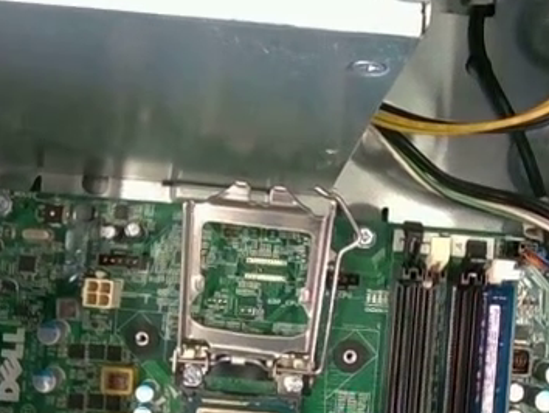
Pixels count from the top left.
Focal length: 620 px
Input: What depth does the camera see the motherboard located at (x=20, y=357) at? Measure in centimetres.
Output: 21.9 cm
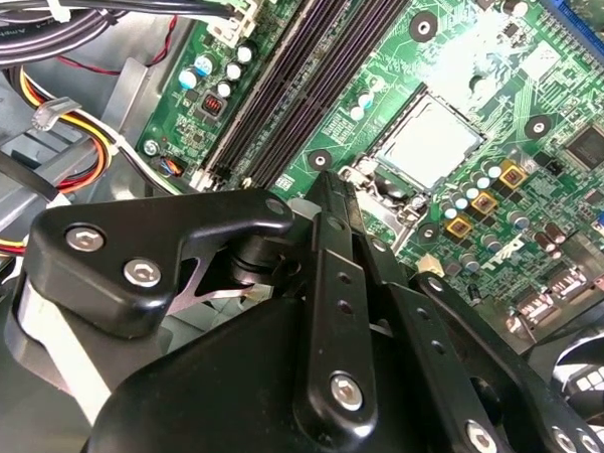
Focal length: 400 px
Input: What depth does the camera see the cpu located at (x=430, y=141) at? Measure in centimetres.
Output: 19.0 cm
